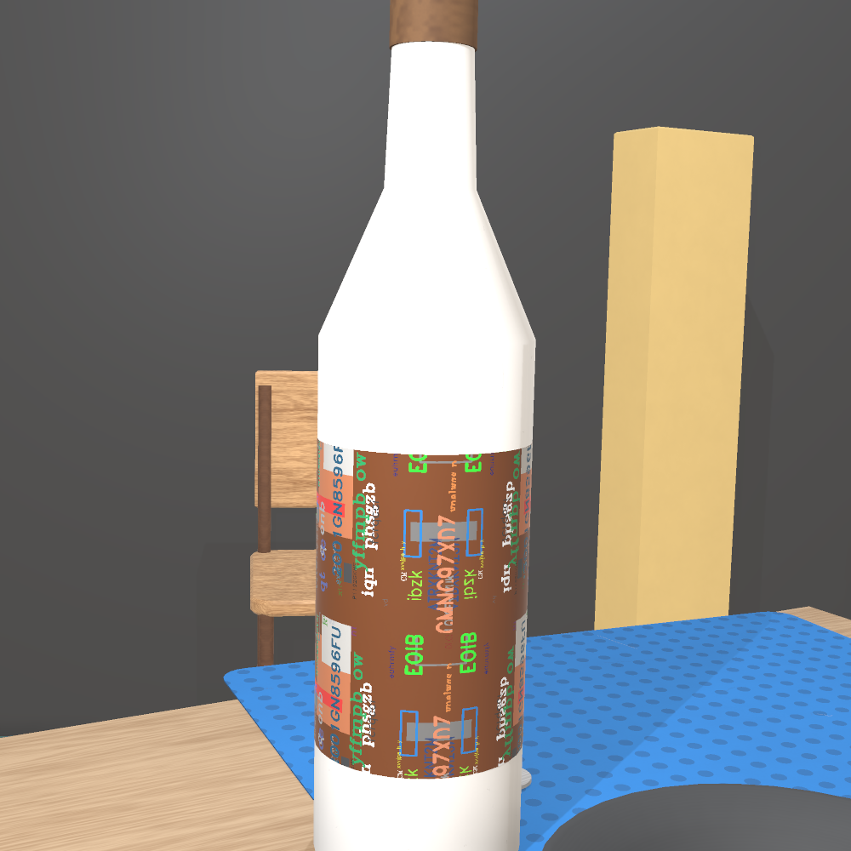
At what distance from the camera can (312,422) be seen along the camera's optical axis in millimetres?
2616

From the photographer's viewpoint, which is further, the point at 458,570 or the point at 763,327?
the point at 763,327

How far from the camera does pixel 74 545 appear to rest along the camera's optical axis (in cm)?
274.4

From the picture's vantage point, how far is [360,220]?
2.741 m

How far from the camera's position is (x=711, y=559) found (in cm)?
271.1

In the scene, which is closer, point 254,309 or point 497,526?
point 497,526

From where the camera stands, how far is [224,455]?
276.6 centimetres

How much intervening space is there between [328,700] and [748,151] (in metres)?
2.412

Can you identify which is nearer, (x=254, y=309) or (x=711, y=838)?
(x=711, y=838)

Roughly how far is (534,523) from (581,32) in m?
1.129

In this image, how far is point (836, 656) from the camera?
0.683m

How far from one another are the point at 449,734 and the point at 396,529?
0.237 ft

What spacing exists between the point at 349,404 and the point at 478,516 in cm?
5.6

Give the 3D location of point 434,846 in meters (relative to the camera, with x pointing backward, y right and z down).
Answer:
(-0.414, 0.003, 0.142)

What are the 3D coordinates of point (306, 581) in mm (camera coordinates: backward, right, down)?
(-2394, -232, 306)

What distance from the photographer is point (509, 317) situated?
1.337ft

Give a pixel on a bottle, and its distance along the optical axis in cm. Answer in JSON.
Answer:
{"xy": [424, 487], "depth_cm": 39.8}

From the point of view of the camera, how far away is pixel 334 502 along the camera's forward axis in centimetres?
41.4
